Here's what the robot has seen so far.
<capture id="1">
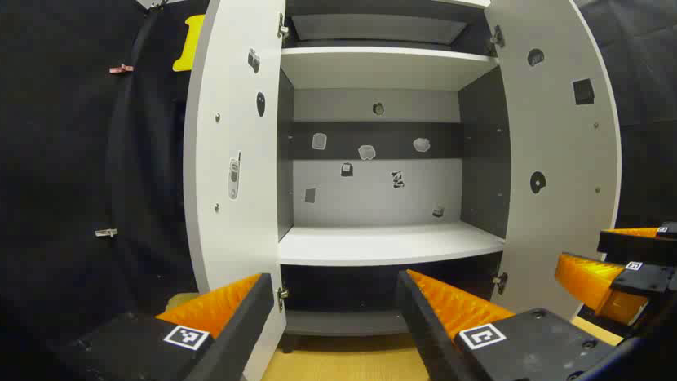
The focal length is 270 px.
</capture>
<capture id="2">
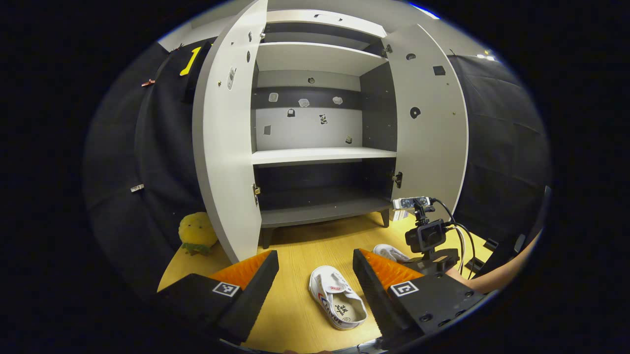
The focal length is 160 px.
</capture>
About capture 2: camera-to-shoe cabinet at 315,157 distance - 411 mm
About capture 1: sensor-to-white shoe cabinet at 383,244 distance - 541 mm
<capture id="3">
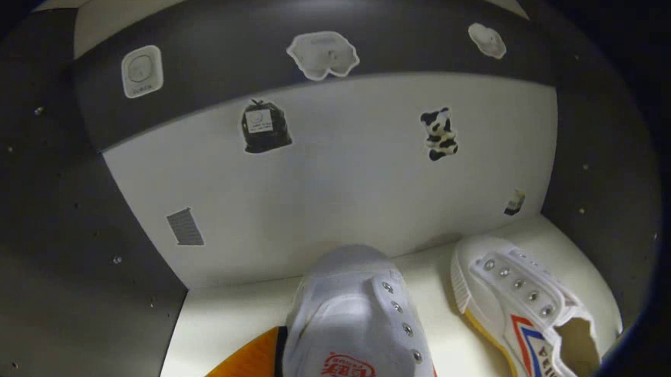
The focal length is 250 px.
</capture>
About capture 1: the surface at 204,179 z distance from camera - 208 mm
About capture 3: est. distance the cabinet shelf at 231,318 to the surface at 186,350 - 63 mm
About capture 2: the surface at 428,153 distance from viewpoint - 337 mm
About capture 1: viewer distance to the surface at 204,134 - 204 mm
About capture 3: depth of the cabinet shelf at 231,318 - 193 mm
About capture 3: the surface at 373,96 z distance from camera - 167 mm
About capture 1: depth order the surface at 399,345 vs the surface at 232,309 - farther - the surface at 399,345
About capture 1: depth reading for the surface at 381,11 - 486 mm
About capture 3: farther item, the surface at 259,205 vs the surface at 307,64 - the surface at 259,205
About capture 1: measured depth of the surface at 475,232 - 565 mm
